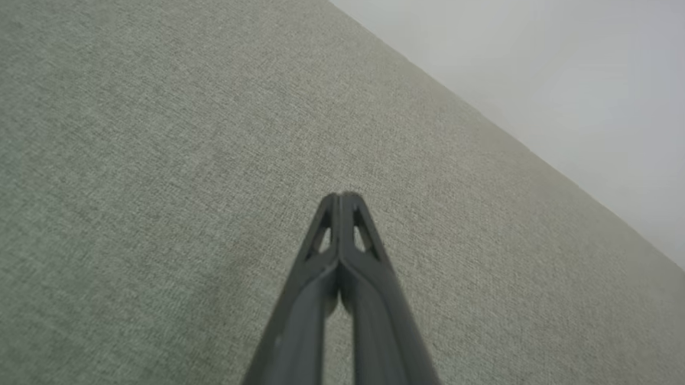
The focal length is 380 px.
distant one of the spot at pixel (169, 339), the spot at pixel (41, 91)	spot at pixel (41, 91)
distance camera to the spot at pixel (181, 153) (centimeters)	16.8
depth to the spot at pixel (644, 258) (centimeters)	41.5
